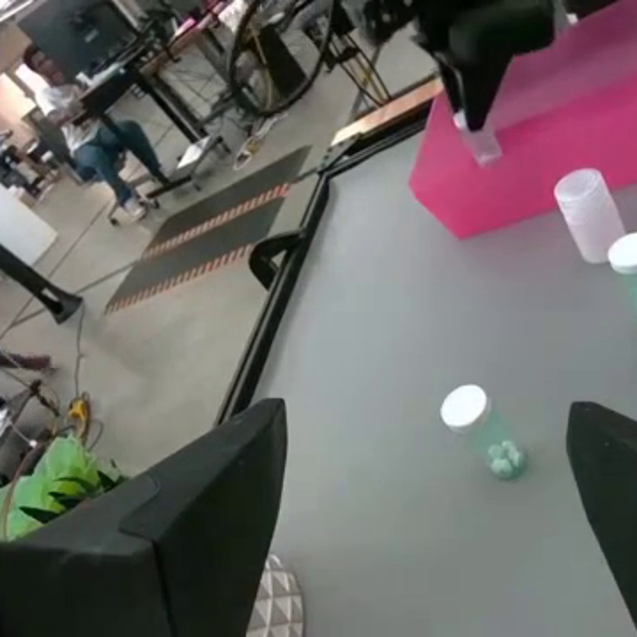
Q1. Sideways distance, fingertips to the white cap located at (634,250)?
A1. 5.0 in to the right.

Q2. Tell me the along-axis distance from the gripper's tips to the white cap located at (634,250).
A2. 8.1 in.

